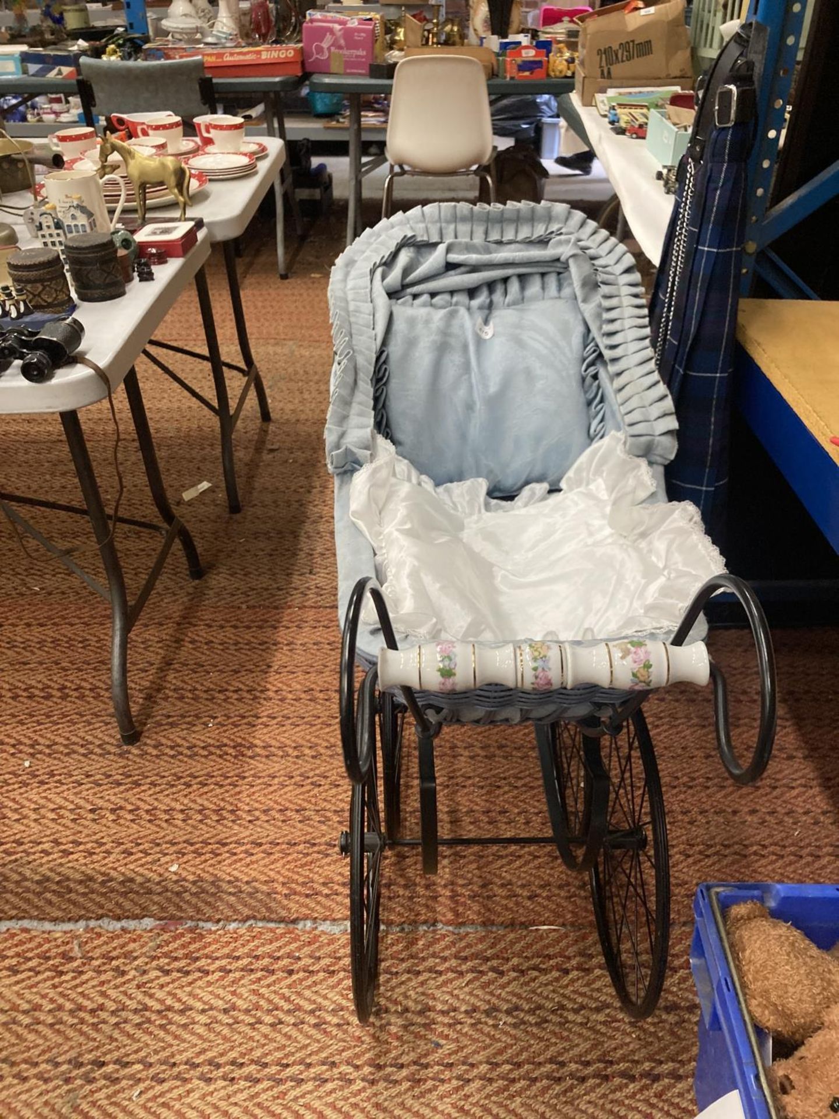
Along the camera's viewing axis, the white lace blanket is 1.2 m out.
